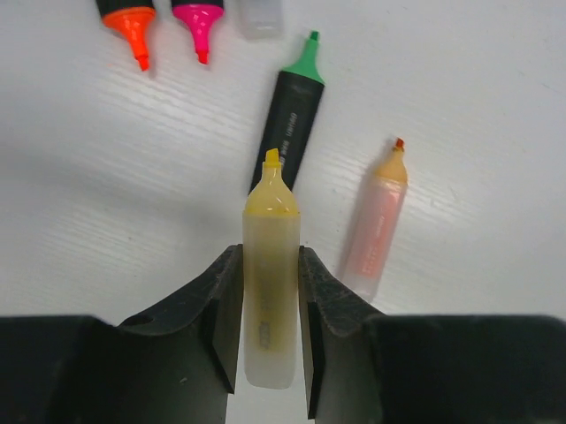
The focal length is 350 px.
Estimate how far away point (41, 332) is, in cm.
3.3
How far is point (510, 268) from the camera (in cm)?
24.0
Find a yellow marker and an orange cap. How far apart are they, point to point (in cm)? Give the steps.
Yellow marker: pixel (271, 218), depth ~ 13.1 cm
Orange cap: pixel (130, 21), depth ~ 17.1 cm
Offset in the image plane ~ 12.2 cm
Depth offset = 17.1 - 13.1 = 4.0 cm
Straight-line distance = sqrt(offset in the image plane**2 + depth offset**2) = sqrt(12.2**2 + 4.0**2) = 12.8 cm
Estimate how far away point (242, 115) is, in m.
0.199
